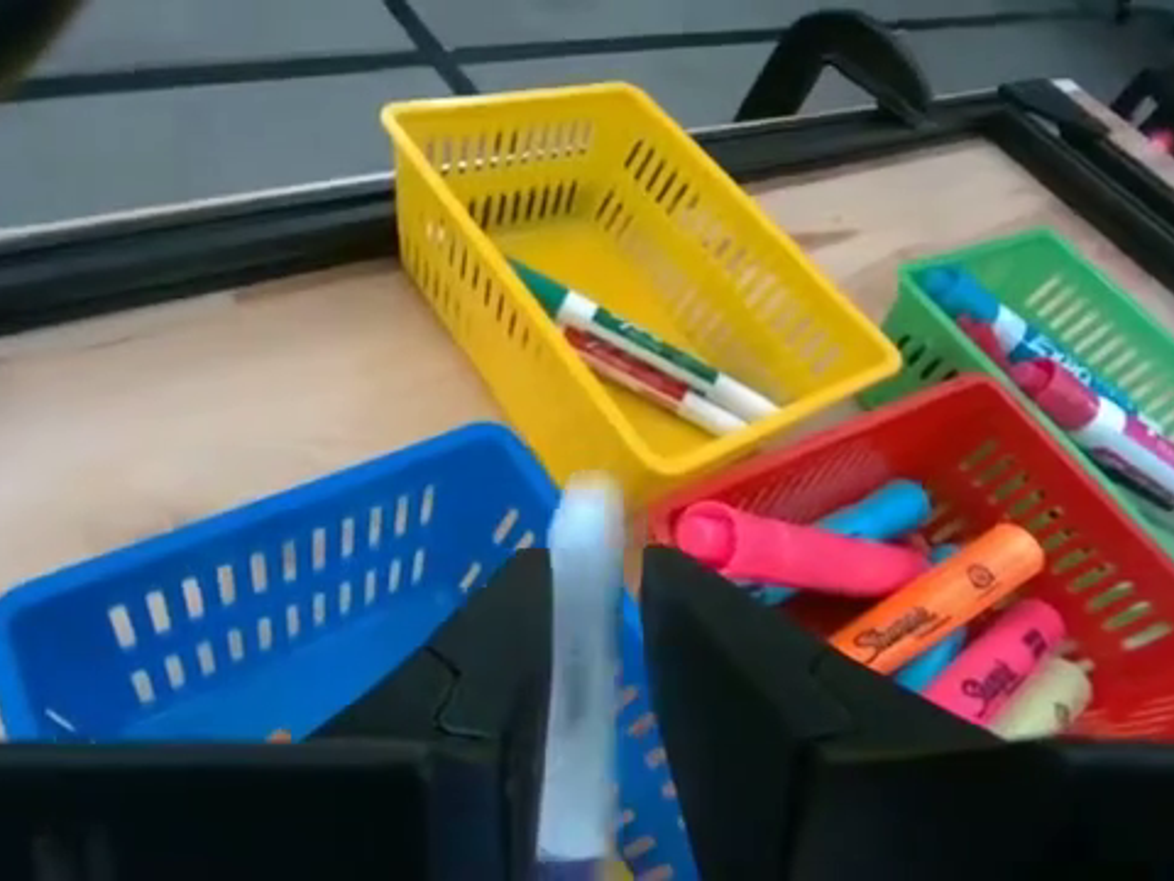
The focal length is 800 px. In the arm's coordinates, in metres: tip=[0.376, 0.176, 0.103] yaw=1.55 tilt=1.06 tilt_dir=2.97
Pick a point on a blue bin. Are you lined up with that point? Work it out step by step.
Blue bin: pixel (272, 610)
Going straight down, the gripper lands at: (604, 586)
Offset right in the image: about -0.051 m
Offset up in the image: about 0.032 m, after correcting for the viewing angle (in raw pixels, the point is below the landing spot)
Image right, in the arm's axes = (cos(yaw), sin(yaw)) = (cos(1.55), sin(1.55)) = (0.021, 1.000)
Image up, in the arm's axes = (-sin(yaw), cos(yaw)) = (-1.000, 0.021)
Move = offset right * image right + offset up * image up = -0.051 * (0.021, 1.000) + 0.032 * (-1.000, 0.021) = (-0.033, -0.050) m
Target = tip + move = (0.376, 0.176) + (-0.033, -0.050) = (0.343, 0.126) m
Distance to move = sqrt((-0.033)^2 + (-0.050)^2) = 0.060 m
Lined up (within 0.02 m)? 0.060 >= 0.02, so no
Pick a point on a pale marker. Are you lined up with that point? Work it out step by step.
Pale marker: pixel (585, 529)
Going straight down, the gripper lands at: (604, 586)
Offset right in the image: about -0.006 m
Offset up in the image: about 0.001 m
Image right, in the arm's axes = (cos(yaw), sin(yaw)) = (cos(1.55), sin(1.55)) = (0.021, 1.000)
Image up, in the arm's axes = (-sin(yaw), cos(yaw)) = (-1.000, 0.021)
Move = offset right * image right + offset up * image up = -0.006 * (0.021, 1.000) + 0.001 * (-1.000, 0.021) = (-0.001, -0.006) m
Target = tip + move = (0.376, 0.176) + (-0.001, -0.006) = (0.375, 0.170) m
Distance to move = sqrt((-0.001)^2 + (-0.006)^2) = 0.006 m
Lined up (within 0.02 m)? 0.006 < 0.02, so yes
